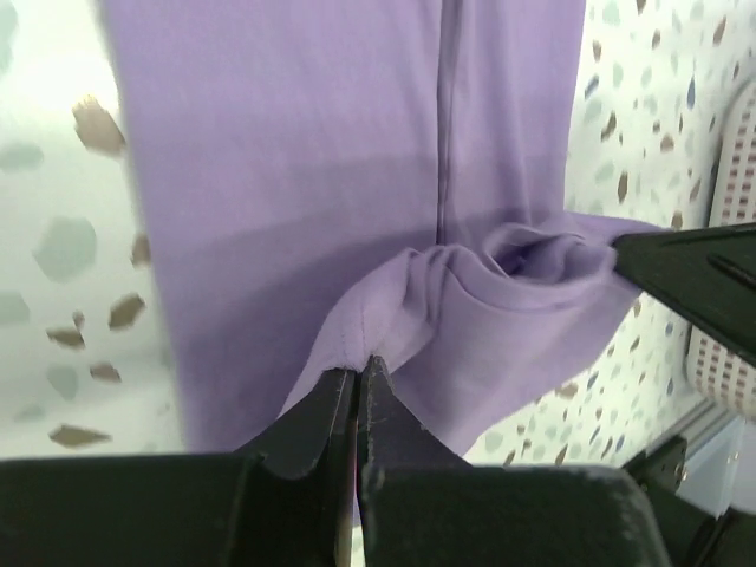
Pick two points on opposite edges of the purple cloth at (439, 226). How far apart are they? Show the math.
Physical size ~ 19.7 cm
Edges: (148, 226), (645, 226)
Size in pixels = 645 - 148 = 497 px
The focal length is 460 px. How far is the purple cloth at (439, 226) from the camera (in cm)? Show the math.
Distance = focal length * physical size / size in pixels = 460 * 19.7 / 497 = 18.2 cm
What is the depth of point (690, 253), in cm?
17.1
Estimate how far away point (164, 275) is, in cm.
16.3
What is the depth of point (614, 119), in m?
0.298
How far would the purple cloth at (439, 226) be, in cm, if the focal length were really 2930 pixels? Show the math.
Distance = focal length * physical size / size in pixels = 2930 * 19.7 / 497 = 116.1 cm
